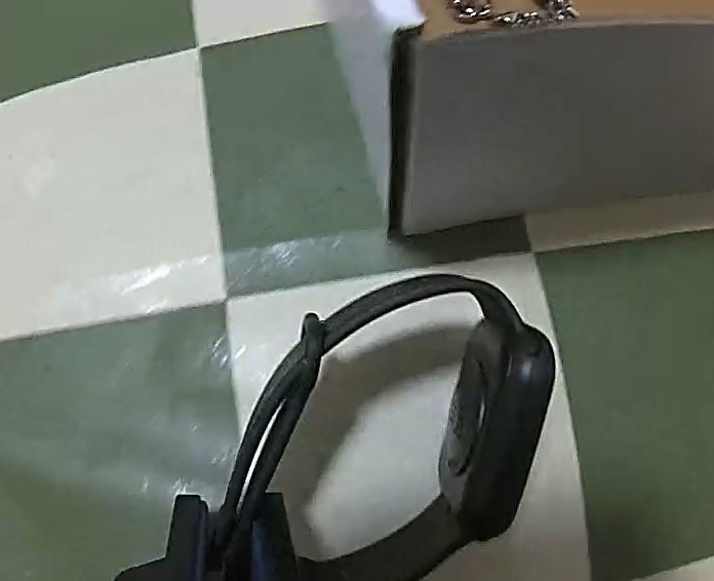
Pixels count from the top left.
<question>Using depth, how far is the point at (395, 558) from the point at (686, 124) in metres? Roughly is fine.</question>
<answer>Around 0.11 metres, point to point.</answer>
<question>Find the depth of the point at (686, 124). [metres] Roughly is fine.</question>
<answer>It's 0.12 metres away.</answer>
<question>depth of the point at (630, 343)
[metres] Roughly is fine.</question>
<answer>Around 0.14 metres.</answer>
<question>Check whether the distance from the camera to the point at (155, 293) exceeds 0.3 metres. True or false?</question>
<answer>false</answer>
<question>Relative to the camera, is the point at (395, 558) nearer than the point at (37, 218)? True or false?</question>
<answer>true</answer>
<question>Report the point-to-point distance between the point at (155, 293) and the point at (501, 149). [metres] Roughly is fine.</question>
<answer>About 0.09 metres.</answer>
